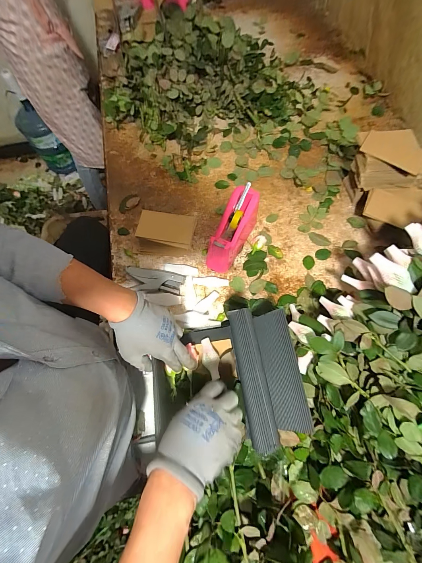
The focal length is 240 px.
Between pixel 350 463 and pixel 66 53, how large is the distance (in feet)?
4.480

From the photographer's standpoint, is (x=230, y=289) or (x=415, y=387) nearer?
(x=415, y=387)

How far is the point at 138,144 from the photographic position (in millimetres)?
772

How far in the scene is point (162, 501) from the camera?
263 millimetres

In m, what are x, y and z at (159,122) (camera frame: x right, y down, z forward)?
(-0.153, -0.468, 0.712)

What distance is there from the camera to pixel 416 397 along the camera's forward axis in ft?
1.325

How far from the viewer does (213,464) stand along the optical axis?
0.292 m

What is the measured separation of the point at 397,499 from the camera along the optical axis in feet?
1.483

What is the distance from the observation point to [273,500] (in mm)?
412

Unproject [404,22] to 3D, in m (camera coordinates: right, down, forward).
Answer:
(0.650, -0.871, 0.813)

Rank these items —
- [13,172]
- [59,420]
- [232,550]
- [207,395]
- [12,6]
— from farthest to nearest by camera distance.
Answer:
[13,172] > [12,6] > [232,550] > [207,395] > [59,420]

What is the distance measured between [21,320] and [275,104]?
939mm

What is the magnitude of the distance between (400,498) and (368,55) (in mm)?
1360

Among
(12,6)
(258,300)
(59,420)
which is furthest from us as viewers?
(12,6)

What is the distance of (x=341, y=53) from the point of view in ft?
3.159

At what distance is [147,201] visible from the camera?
28.22 inches

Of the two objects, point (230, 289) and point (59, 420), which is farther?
point (230, 289)

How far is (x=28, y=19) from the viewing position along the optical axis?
0.715 meters

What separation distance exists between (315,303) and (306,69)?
892mm

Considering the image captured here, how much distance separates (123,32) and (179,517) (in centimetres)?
119.3

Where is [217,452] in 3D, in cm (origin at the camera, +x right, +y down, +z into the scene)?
(0.9, 21.0, 29.7)

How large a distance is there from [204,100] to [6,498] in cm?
96.5

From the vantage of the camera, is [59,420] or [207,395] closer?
[59,420]
